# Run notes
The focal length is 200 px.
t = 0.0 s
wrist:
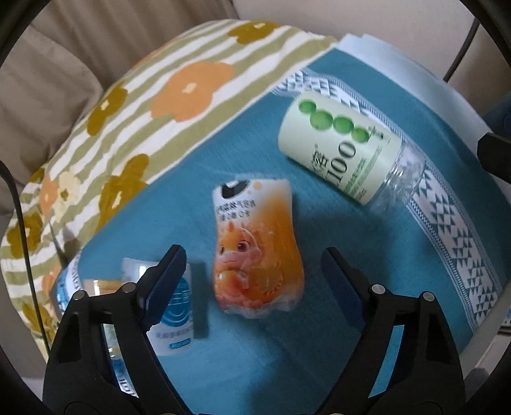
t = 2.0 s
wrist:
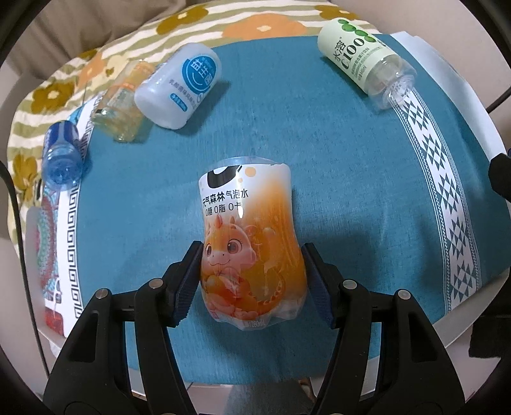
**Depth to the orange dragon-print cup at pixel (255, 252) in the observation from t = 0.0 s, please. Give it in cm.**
about 10.3 cm

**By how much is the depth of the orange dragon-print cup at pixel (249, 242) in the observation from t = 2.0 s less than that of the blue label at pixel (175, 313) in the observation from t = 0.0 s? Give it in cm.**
2.8 cm

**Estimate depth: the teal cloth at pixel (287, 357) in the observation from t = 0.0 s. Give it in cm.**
about 12.2 cm

